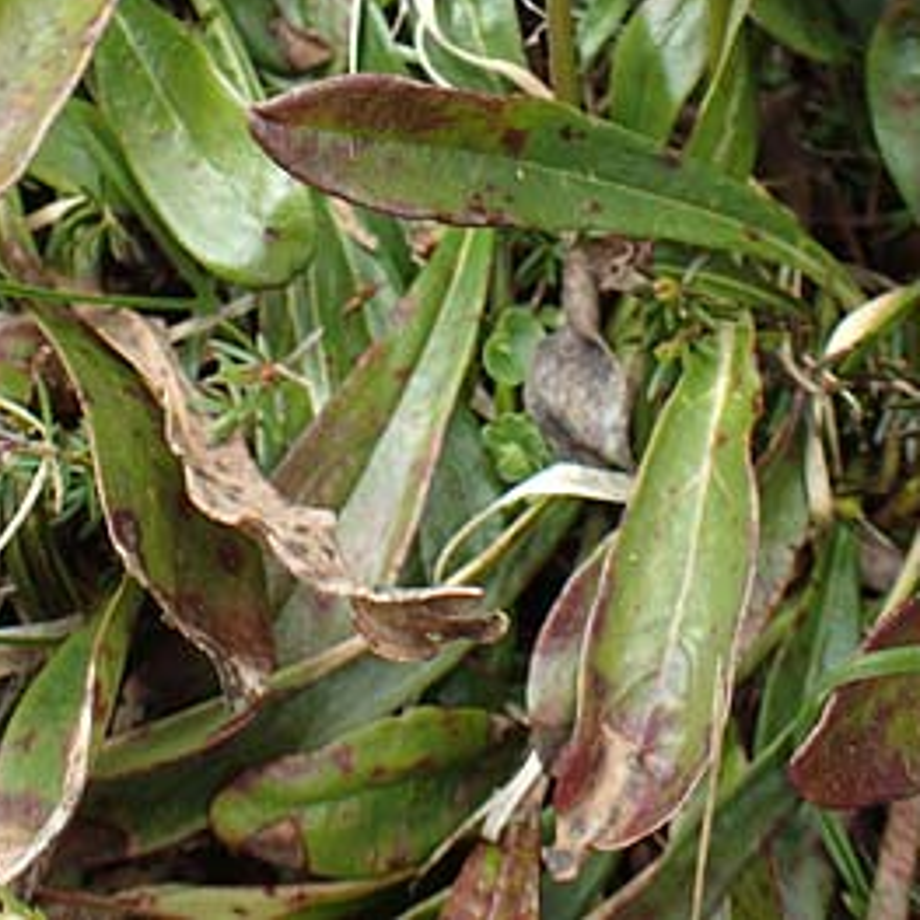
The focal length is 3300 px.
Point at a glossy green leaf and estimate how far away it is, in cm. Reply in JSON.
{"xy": [526, 173], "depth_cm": 24.0}
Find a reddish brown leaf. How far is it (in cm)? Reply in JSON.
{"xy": [285, 519], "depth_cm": 23.0}
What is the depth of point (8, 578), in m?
0.24
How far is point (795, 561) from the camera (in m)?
0.24
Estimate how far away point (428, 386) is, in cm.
24.6
